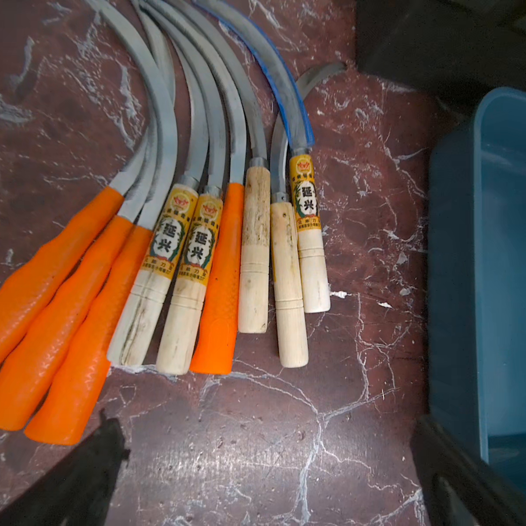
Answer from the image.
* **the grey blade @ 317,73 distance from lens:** 290 millimeters
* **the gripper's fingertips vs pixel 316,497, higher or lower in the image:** higher
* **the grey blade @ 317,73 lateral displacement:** right: 48 millimeters
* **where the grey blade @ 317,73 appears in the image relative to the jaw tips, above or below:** above
